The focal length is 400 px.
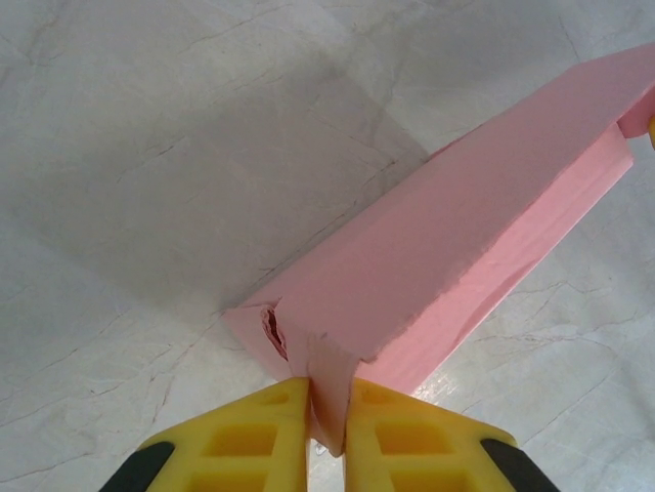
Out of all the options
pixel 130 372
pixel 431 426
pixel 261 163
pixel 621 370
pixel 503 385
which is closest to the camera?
pixel 431 426

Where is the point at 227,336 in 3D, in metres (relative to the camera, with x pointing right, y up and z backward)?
(-0.046, -0.044, -0.198)

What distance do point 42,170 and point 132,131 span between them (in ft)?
0.144

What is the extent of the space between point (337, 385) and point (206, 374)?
0.133 meters

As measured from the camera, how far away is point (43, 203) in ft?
0.597

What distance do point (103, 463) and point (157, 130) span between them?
6.17 inches

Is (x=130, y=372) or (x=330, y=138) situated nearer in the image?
(x=130, y=372)

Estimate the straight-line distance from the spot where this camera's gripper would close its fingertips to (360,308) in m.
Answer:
0.026

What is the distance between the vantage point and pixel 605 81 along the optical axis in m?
0.132

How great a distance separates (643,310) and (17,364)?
1.239 ft

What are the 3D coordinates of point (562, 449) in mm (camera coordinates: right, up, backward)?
(150, -126, -248)

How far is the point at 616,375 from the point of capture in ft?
0.882

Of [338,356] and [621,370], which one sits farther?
[621,370]

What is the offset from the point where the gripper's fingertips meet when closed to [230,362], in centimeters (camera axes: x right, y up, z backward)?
(-4.5, -2.1, -10.4)

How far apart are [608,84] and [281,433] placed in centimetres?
14.4

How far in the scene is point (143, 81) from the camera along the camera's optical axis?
0.203 meters

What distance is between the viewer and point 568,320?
263mm

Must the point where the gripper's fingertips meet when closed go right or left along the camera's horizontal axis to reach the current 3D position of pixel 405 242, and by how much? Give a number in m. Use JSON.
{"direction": "right", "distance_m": 0.020}

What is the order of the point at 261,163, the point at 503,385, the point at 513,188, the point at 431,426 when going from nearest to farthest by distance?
the point at 431,426 < the point at 513,188 < the point at 261,163 < the point at 503,385

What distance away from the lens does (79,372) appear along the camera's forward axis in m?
0.177

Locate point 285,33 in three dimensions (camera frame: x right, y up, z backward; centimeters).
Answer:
(-2.1, 12.3, -23.0)

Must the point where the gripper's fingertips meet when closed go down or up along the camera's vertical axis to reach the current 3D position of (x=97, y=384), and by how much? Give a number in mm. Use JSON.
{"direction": "down", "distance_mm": 26}

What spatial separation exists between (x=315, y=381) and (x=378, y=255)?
0.033 m

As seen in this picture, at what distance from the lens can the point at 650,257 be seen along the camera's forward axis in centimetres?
29.3

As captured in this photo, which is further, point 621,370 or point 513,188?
point 621,370

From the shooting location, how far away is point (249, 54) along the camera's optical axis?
0.221m

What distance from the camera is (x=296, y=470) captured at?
58mm
